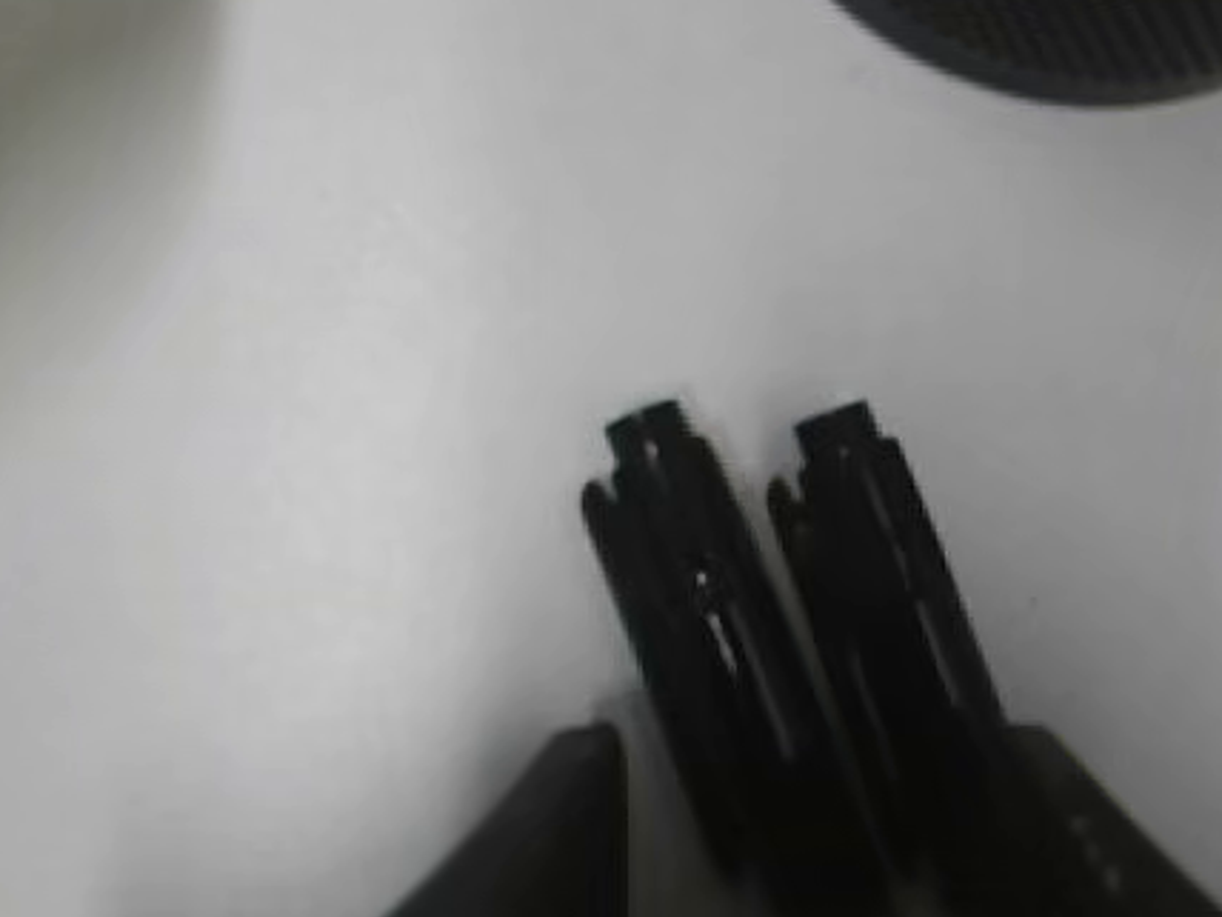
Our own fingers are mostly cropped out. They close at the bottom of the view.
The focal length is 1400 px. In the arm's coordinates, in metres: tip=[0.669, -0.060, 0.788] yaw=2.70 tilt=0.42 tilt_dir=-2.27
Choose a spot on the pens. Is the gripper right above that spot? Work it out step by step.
Pens: pixel (712, 649)
Where the gripper would land: (799, 868)
Offset right in the image ≈ -0.008 m
Offset up in the image ≈ 0.019 m
Image right, in the arm's axes = (cos(yaw), sin(yaw)) = (cos(2.70), sin(2.70)) = (-0.904, 0.427)
Image up, in the arm's axes = (-sin(yaw), cos(yaw)) = (-0.427, -0.904)
Move = offset right · image right + offset up · image up = -0.008 · (-0.904, 0.427) + 0.019 · (-0.427, -0.904) = (-0.001, -0.021) m
Goal = tip + move = (0.669, -0.060) + (-0.001, -0.021) = (0.668, -0.081) m
Length of the move = √((-0.001)² + (-0.021)²) = 0.021 m
Lined up (within 0.02 m)? 0.021 ≥ 0.02, so no
